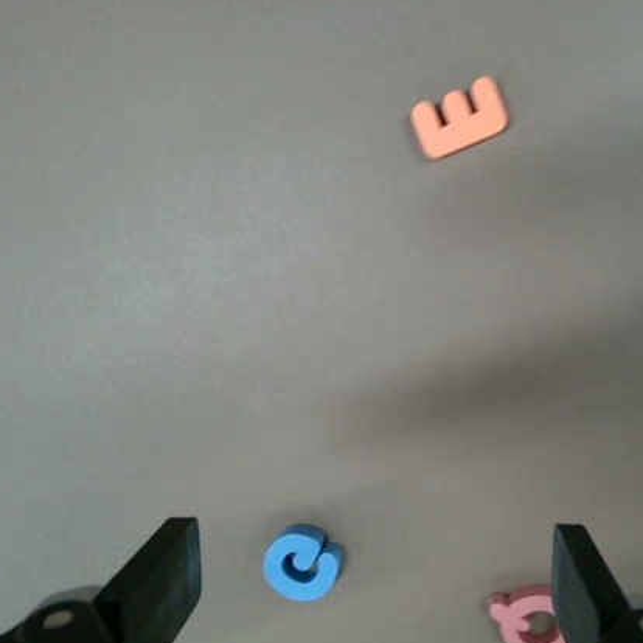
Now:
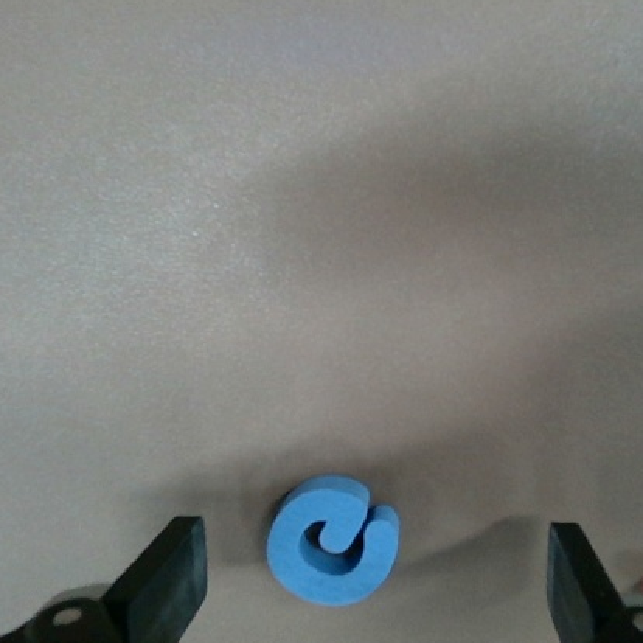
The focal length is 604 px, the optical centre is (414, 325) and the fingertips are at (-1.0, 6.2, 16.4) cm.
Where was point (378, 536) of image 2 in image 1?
[326, 562]
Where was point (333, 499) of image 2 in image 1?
[300, 539]
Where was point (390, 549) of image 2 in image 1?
[334, 569]
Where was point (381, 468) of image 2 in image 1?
[332, 516]
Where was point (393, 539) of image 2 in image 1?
[335, 564]
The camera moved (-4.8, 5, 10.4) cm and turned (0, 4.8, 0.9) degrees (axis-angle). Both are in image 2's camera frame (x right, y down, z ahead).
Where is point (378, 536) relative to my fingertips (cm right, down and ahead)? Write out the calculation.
Same point in image 1: (326, 562)
Lens distortion: small
With the camera's turn undone = (326, 562) rotated by (0, -4.8, -0.9) degrees = (277, 567)
Disparity in x = 277 - 378 = -101 px
Pixels from centre = 277 - 414 = -137 px
Depth = (focal length * move right - pixels from centre * move ahead) / disparity = (604 * (-4.8) - (-137) * 10.4) / (-101) = (-2899.2 - (-1424.8)) / (-101) = -1474.4 / (-101) = 14.6 cm
Right of the camera = (x - centre x) * depth / focal length = (378 - 414) * 14.6 / 604 = -0.9 cm
Down from the camera = (y - centre y) * depth / focal length = (536 - 325) * 14.6 / 604 = 5.1 cm
Offset = (right, down, depth) - fingertips = (-0.9, 5.1, 14.6) - (-1.0, 6.2, 16.4) = (0.1, -1.1, -1.8) cm
Between the fingers? maybe
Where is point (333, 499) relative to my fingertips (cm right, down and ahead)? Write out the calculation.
Same point in image 1: (300, 539)
Lens distortion: small
With the camera's turn undone = (300, 539) rotated by (0, -4.8, -0.9) degrees = (250, 545)
Disparity in x = 250 - 333 = -83 px
Pixels from centre = 250 - 414 = -164 px
Depth = (focal length * move right - pixels from centre * move ahead) / disparity = (604 * (-4.8) - (-164) * 10.4) / (-83) = (-2899.2 - (-1705.6)) / (-83) = -1193.6 / (-83) = 14.4 cm
Right of the camera = (x - centre x) * depth / focal length = (333 - 414) * 14.4 / 604 = -1.9 cm
Down from the camera = (y - centre y) * depth / focal length = (499 - 325) * 14.4 / 604 = 4.1 cm
Offset = (right, down, depth) - fingertips = (-1.9, 4.1, 14.4) - (-1.0, 6.2, 16.4) = (-0.9, -2.1, -2.0) cm
Between the fingers? no
